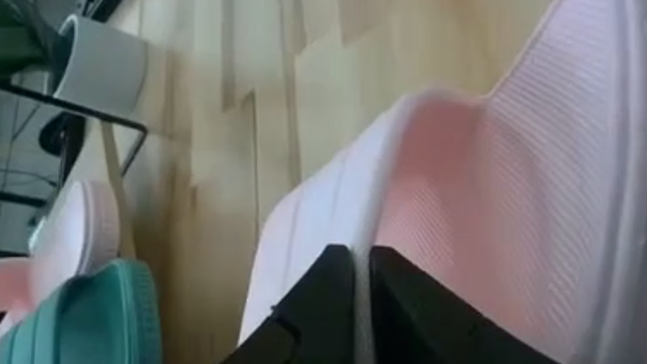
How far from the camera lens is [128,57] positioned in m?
0.560

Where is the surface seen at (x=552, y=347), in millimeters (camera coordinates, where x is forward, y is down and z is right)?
(106, 31, 43)

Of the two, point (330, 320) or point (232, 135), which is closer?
point (330, 320)

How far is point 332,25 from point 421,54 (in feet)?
0.272

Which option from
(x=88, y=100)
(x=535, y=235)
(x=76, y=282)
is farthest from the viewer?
(x=88, y=100)

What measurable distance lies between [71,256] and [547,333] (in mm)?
356

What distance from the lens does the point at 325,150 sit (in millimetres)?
320

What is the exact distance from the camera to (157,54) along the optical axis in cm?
55.4

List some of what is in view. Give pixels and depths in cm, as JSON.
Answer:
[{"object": "pink slide", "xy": [345, 211], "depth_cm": 11.5}]

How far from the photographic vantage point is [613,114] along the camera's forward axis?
104 mm

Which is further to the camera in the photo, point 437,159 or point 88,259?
point 88,259

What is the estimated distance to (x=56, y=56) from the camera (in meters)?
0.535

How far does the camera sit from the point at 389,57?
29.6 cm

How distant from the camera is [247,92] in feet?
1.315

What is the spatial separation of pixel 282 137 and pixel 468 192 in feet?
0.756

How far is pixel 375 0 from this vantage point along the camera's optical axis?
31.5 centimetres

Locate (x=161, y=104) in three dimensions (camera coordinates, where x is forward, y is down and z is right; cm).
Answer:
(51.8, -7.3, -15.2)

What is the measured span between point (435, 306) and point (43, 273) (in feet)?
1.423
